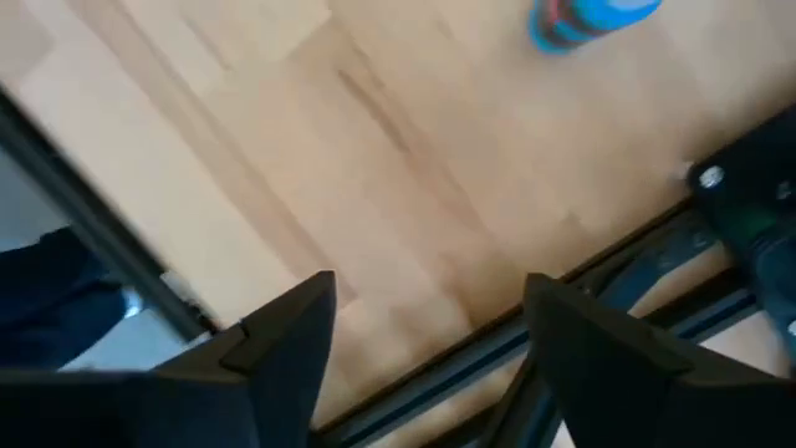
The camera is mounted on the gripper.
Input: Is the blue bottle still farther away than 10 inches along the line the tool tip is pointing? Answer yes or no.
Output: No
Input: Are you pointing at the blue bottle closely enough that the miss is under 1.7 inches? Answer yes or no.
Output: No
